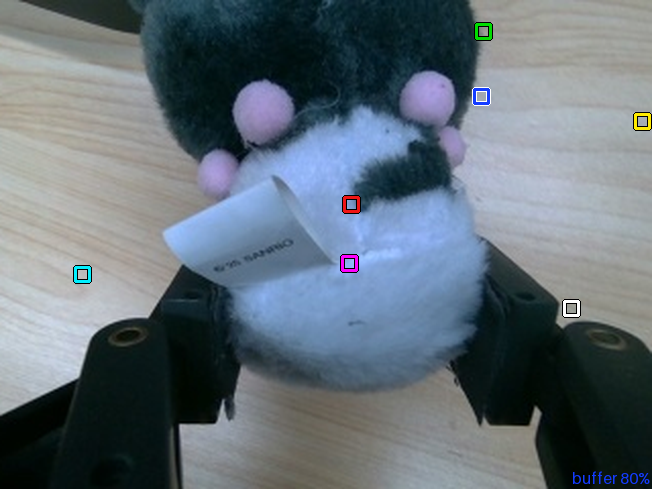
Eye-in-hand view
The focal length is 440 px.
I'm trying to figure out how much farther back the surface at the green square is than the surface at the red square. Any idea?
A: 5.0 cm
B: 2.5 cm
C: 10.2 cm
C
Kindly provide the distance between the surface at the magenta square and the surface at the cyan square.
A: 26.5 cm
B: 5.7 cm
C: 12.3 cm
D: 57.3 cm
C
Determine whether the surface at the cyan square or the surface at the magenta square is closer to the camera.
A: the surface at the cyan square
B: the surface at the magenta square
B
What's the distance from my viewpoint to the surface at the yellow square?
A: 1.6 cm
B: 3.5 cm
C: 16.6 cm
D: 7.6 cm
C
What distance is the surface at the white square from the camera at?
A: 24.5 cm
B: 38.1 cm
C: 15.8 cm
C
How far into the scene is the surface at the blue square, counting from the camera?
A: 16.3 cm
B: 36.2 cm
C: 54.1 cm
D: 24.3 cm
A
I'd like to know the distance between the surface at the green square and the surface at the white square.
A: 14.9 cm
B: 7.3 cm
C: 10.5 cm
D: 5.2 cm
C
